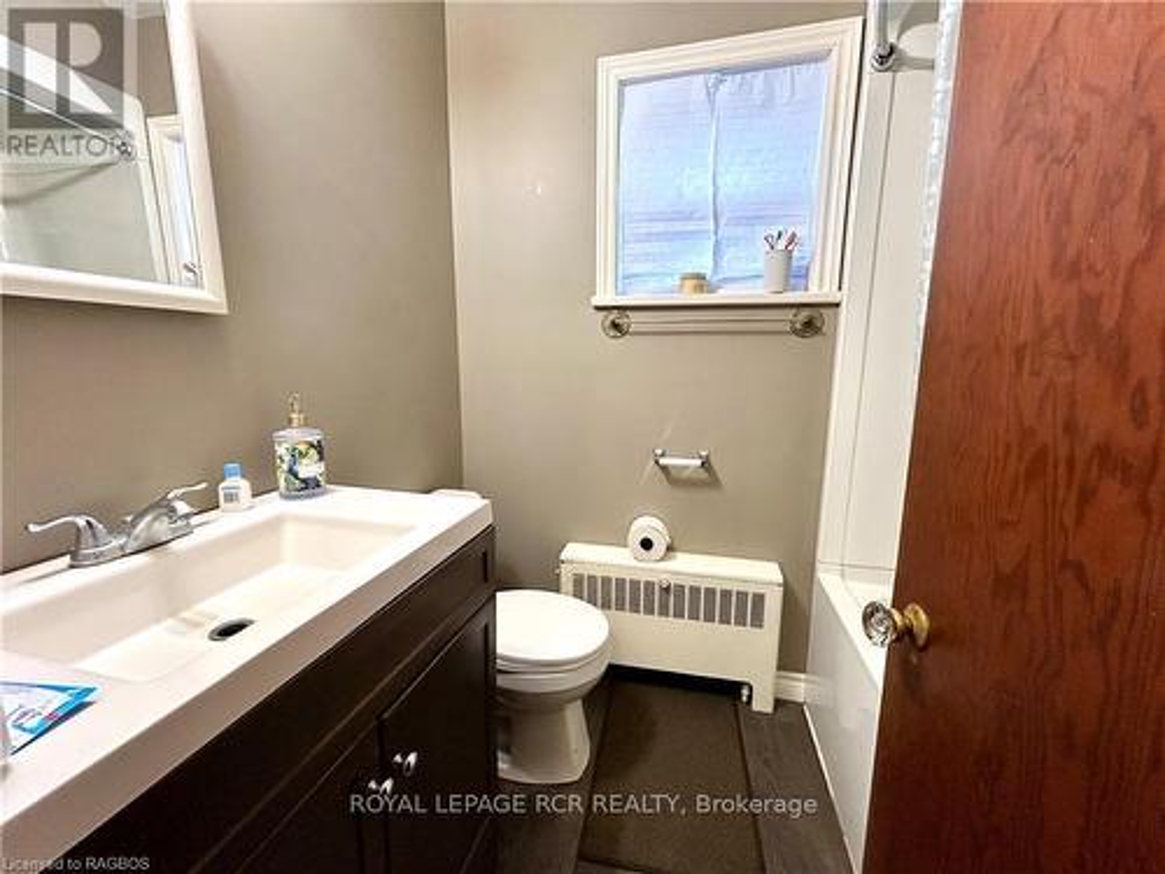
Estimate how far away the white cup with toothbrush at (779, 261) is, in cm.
156.6
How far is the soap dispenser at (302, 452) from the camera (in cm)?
107.6
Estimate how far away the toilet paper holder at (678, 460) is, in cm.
175.6
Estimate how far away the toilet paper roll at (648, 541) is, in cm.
174.8
